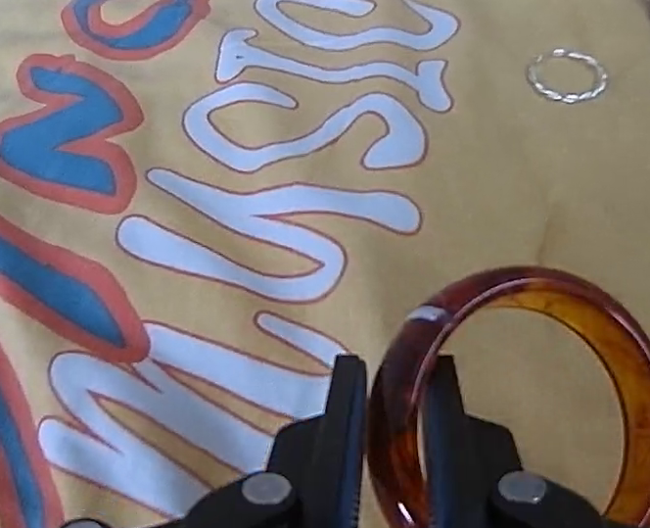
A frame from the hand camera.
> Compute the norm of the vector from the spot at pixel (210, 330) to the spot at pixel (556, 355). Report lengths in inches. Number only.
4.6
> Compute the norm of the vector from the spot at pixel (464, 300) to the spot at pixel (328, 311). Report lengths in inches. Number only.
3.1
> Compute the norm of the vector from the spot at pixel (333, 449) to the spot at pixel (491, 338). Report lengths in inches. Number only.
4.6
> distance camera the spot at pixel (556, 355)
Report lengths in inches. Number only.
7.4
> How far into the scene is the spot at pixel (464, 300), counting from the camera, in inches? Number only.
5.0
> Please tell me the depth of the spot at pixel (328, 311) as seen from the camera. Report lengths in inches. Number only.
7.9
